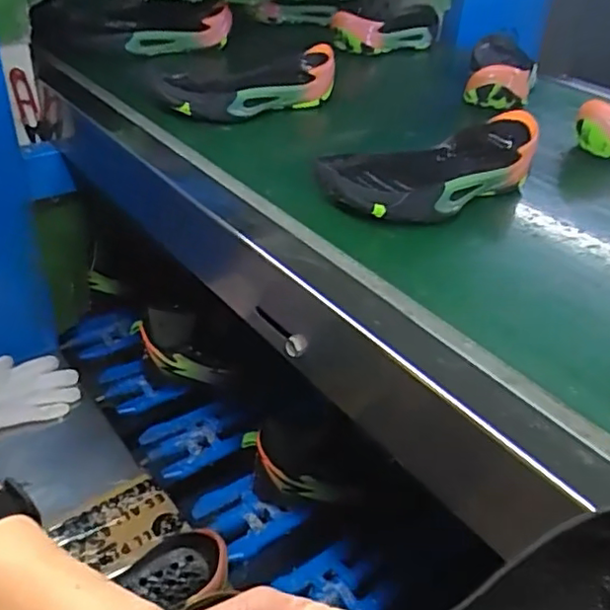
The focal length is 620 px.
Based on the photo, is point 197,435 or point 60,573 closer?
point 60,573

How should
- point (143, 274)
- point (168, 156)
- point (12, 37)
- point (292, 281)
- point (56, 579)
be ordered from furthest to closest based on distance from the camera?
point (143, 274) → point (12, 37) → point (168, 156) → point (292, 281) → point (56, 579)

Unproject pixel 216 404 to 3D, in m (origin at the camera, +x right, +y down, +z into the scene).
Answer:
(-0.127, 0.142, 0.887)

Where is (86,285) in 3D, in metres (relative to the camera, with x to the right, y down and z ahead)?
(-0.357, -0.031, 1.009)

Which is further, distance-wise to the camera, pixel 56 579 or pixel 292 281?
pixel 292 281

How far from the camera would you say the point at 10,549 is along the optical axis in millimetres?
290

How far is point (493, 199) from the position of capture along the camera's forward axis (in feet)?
1.90

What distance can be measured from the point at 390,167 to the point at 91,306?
63.1 centimetres

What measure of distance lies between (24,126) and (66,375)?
336mm

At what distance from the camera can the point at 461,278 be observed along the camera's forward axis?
0.47m

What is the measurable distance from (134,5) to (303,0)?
0.26 meters

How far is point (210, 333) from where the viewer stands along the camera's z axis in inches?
35.15

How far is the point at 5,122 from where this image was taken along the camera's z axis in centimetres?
76.0

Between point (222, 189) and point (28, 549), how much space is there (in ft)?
1.15

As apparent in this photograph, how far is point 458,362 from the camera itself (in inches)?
14.84

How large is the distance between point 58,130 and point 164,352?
325 mm

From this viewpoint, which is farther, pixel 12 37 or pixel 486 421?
pixel 12 37

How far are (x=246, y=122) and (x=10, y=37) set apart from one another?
293mm

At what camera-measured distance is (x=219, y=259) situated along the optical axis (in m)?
0.53

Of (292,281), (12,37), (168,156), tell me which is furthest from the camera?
(12,37)

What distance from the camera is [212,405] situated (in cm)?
88.8

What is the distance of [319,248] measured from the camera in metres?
0.48

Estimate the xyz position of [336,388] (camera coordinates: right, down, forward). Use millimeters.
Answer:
(22, 59, 435)
